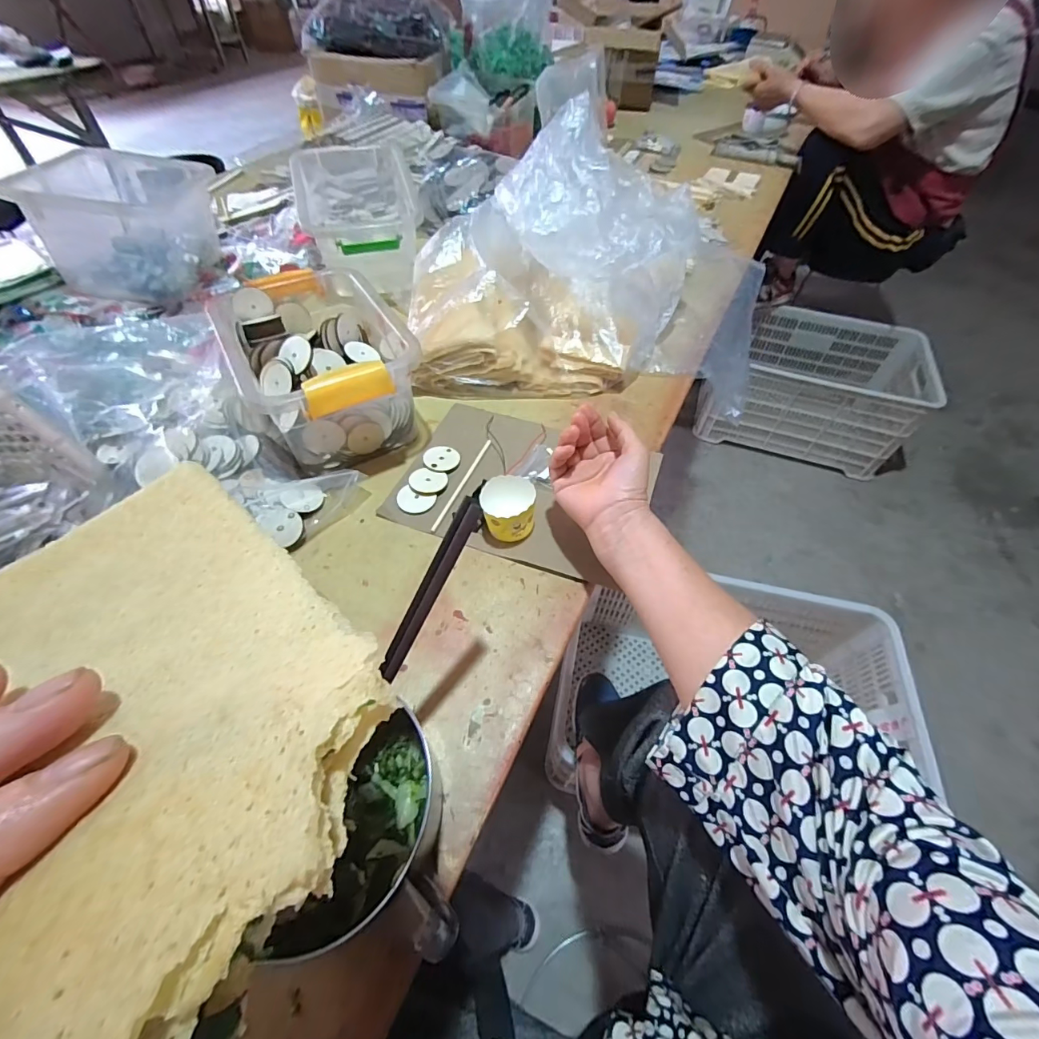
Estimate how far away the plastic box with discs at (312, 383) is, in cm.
55.9
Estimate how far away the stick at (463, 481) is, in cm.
54.2
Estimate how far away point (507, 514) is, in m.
0.462
